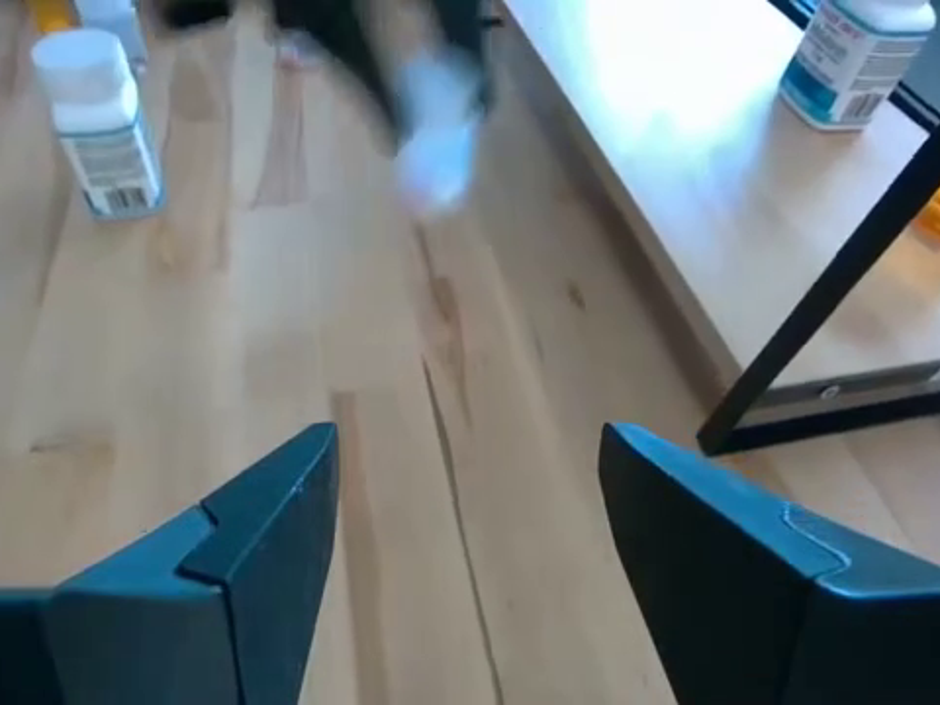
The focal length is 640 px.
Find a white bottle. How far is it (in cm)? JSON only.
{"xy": [79, 55], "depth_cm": 28.9}
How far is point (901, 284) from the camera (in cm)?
26.7
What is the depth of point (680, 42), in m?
0.40
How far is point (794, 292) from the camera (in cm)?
26.2
